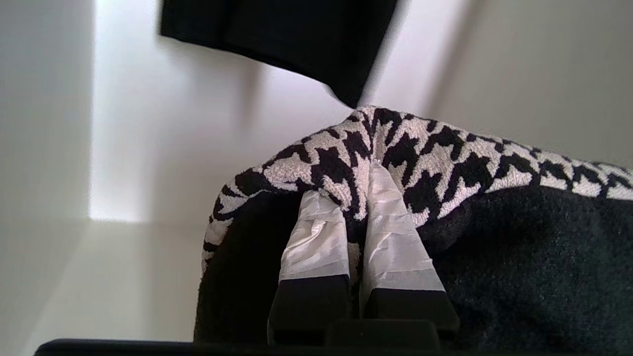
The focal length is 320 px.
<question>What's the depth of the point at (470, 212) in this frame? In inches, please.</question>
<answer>It's 5.8 inches away.</answer>
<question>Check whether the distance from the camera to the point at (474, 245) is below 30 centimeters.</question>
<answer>yep</answer>
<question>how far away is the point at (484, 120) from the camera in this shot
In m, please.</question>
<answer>That's 0.734 meters.</answer>
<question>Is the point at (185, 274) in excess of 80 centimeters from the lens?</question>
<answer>nope</answer>
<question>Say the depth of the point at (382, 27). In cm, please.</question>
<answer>42.7 centimeters from the camera.</answer>
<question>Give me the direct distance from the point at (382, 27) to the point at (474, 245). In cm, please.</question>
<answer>Roughly 36.7 centimeters in a straight line.</answer>
